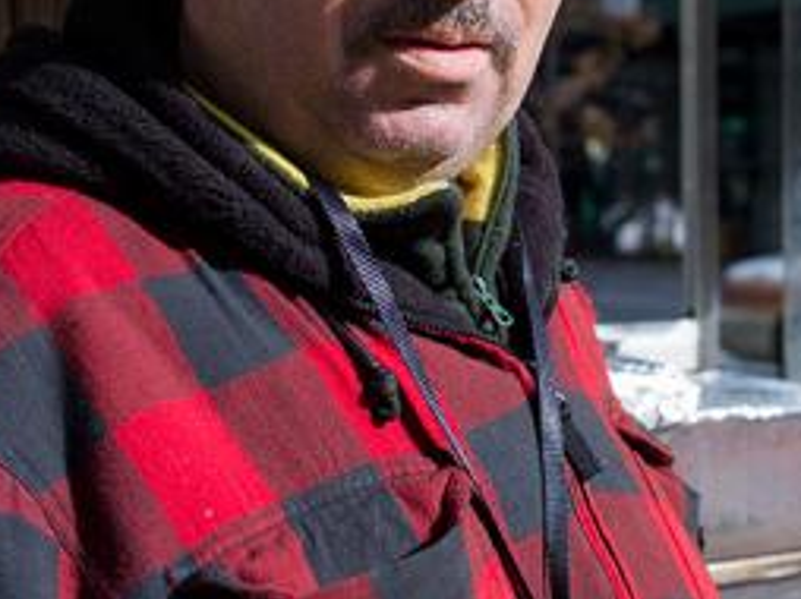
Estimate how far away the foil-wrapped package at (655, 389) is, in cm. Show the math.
Endpoints: (614, 390), (701, 390)
Actual span: about 10.6 cm
Span in pixels = 701 - 614 = 87 px
Focal length: about 2000 px
Depth = focal length * actual span / span in pixels = 2000 * 10.6 / 87 = 243.7 cm
